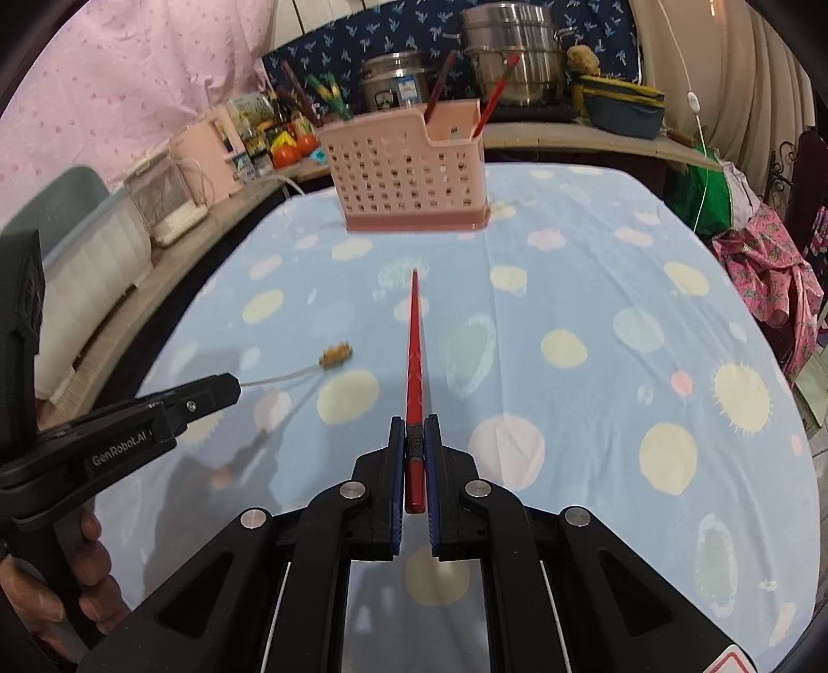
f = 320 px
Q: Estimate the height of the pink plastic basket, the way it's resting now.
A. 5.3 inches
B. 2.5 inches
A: A.
